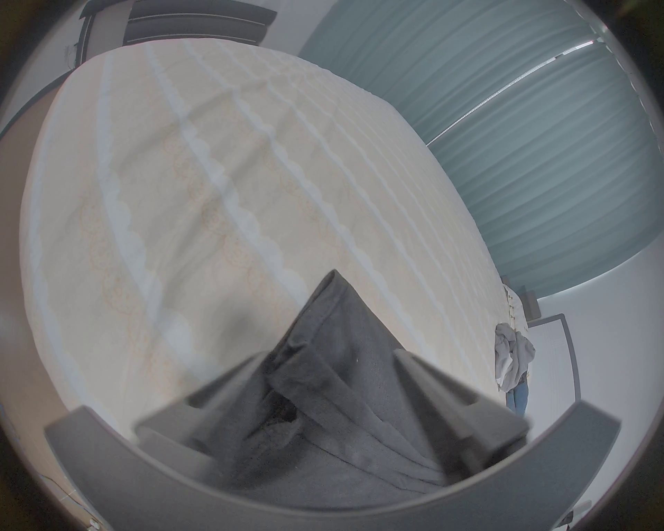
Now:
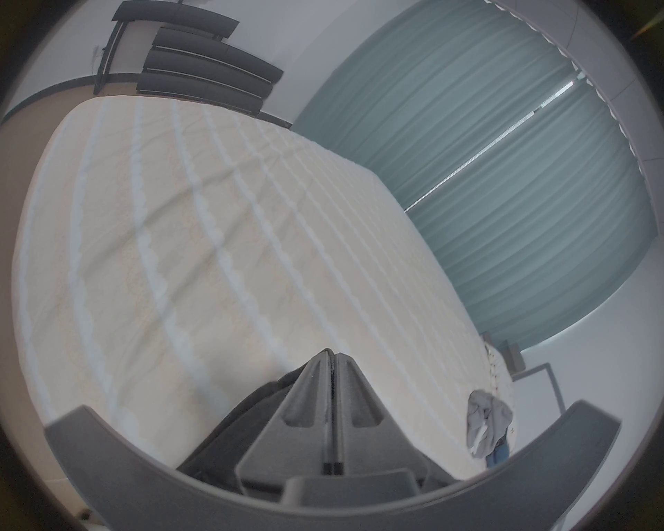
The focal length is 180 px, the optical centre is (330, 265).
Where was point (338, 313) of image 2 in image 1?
[390, 214]
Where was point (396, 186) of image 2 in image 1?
[414, 120]
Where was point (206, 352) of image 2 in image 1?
[276, 232]
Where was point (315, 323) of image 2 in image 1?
[373, 218]
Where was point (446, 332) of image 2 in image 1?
[474, 261]
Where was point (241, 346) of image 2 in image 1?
[311, 229]
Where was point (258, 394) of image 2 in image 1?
[335, 279]
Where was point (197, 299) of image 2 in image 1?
[259, 181]
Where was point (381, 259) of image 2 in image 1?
[415, 178]
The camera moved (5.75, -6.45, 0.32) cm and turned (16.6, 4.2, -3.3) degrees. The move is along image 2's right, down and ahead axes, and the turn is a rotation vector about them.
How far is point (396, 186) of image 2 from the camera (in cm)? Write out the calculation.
Match in image 1: (414, 120)
Lens distortion: too large to triangulate
Estimated depth ≈ 139.6 cm
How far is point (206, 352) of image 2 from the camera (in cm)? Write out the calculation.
Match in image 1: (276, 232)
Lens distortion: too large to triangulate
Estimated depth ≈ 12.8 cm
